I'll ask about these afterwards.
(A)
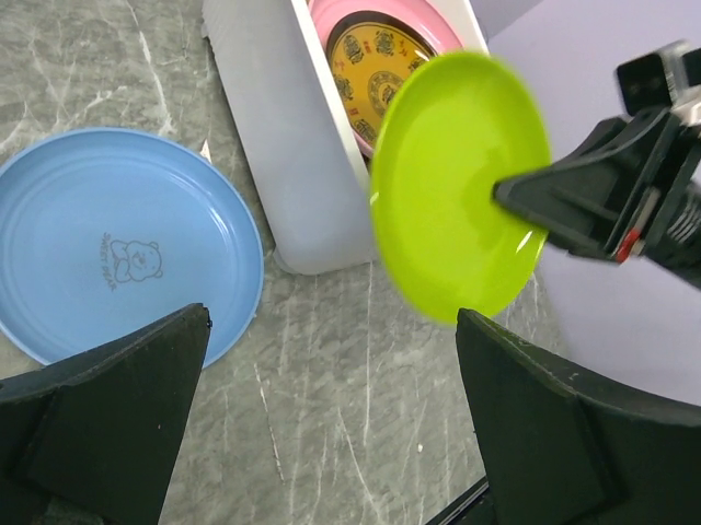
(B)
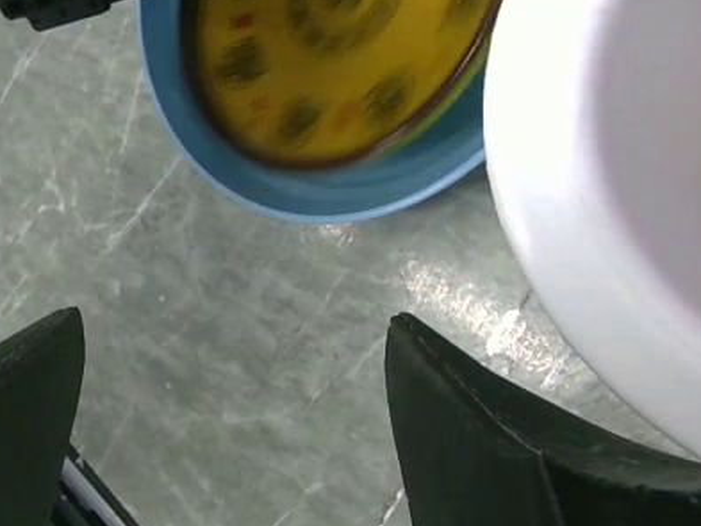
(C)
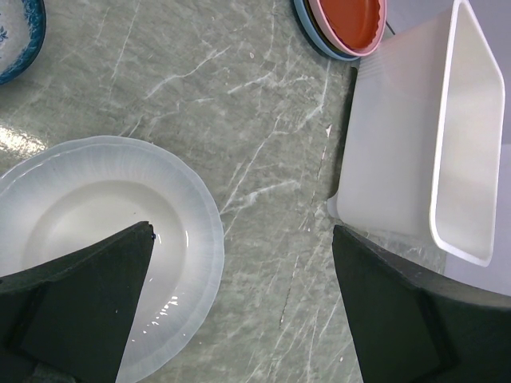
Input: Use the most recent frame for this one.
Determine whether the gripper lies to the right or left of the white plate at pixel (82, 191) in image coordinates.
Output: right
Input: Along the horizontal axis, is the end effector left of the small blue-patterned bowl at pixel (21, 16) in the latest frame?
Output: no
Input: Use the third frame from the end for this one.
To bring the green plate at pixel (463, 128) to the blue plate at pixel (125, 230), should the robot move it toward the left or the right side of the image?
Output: left
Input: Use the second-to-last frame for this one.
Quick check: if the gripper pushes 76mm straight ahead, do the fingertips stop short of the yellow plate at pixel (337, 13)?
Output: yes
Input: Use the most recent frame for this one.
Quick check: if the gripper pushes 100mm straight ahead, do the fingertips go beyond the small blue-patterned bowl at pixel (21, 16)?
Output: no
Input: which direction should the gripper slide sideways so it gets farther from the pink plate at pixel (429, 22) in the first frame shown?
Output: left
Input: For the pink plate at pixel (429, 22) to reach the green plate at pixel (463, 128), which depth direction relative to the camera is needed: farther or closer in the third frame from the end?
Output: closer
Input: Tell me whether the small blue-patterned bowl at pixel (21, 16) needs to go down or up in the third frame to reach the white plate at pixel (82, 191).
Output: down
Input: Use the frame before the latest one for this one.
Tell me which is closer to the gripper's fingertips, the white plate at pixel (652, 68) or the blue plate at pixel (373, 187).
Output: white plate
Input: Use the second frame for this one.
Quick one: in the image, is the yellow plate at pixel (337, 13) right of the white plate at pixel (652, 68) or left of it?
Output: left
